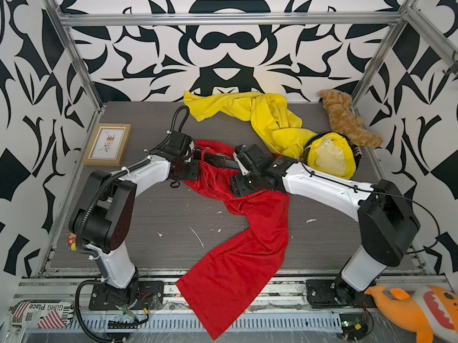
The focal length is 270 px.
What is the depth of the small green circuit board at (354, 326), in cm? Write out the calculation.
Edge pixels: (341, 327), (367, 325)
Physical size ≈ 6.7 cm
Size in pixels = √((367 - 341)² + (327 - 325)²) = 26 px
Depth = focal length × physical size / size in pixels = 270 × 6.7 / 26 = 69.6 cm
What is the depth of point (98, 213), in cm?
49.9
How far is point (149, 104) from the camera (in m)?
1.238
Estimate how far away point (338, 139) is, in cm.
104.7
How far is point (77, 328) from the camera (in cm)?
70.6
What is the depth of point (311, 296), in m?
0.749
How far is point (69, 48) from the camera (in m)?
1.008
